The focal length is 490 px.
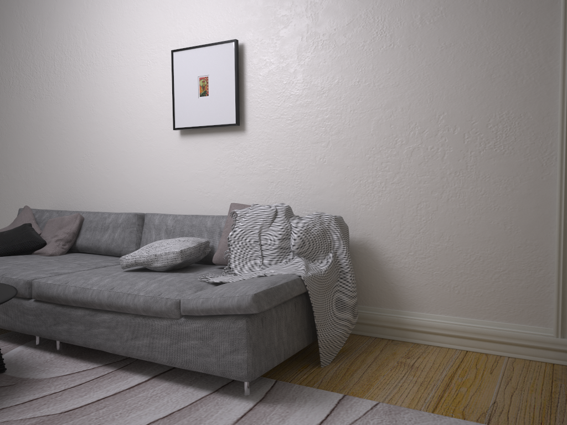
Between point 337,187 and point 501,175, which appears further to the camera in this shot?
point 337,187

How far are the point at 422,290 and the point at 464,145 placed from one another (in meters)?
0.86

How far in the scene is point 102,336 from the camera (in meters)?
2.49

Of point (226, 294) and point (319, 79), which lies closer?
point (226, 294)

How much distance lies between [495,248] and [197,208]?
81.7 inches

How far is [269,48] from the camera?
10.7 feet

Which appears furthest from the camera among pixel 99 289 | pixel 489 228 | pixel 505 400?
pixel 489 228

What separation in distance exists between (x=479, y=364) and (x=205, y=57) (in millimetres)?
2614

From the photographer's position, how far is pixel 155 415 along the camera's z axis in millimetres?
2002

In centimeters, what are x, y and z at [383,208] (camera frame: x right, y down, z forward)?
(48, -3, 295)

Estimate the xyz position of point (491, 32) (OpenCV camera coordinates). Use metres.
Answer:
(1.00, -0.96, 2.61)

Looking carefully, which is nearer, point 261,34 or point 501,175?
point 501,175

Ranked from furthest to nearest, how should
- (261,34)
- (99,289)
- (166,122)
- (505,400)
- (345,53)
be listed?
(166,122)
(261,34)
(345,53)
(99,289)
(505,400)

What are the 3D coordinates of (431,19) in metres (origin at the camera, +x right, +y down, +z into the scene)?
(0.72, -1.09, 2.75)

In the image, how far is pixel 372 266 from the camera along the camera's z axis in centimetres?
301

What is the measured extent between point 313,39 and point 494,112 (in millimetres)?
1203

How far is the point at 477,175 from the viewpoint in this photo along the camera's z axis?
2685 millimetres

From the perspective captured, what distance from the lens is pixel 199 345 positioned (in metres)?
2.19

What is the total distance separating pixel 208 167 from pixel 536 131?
2.15 metres

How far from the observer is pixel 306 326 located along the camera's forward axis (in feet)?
8.31

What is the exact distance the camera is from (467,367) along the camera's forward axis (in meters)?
2.51

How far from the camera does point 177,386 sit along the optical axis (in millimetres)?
2287

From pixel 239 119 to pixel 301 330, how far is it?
61.7 inches
